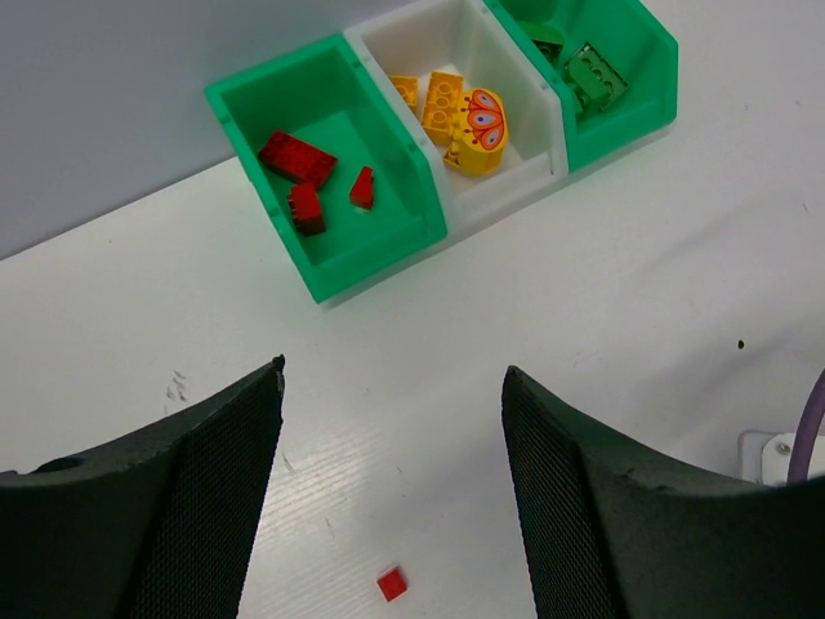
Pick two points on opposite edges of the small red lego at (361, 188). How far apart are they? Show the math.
Actual size ≈ 3.2 cm
Opposite edges: (361, 170), (361, 206)
Size in the image = 206 - 170 = 36 px
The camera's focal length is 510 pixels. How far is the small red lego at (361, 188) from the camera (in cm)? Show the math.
Depth = focal length * actual size / size in the image = 510 * 3.2 / 36 = 45.3 cm
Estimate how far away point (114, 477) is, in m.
0.07
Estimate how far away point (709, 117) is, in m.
0.49
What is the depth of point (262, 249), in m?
0.43
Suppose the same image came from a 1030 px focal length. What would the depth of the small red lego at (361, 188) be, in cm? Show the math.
Depth = focal length * actual size / size in the image = 1030 * 3.2 / 36 = 91.6 cm
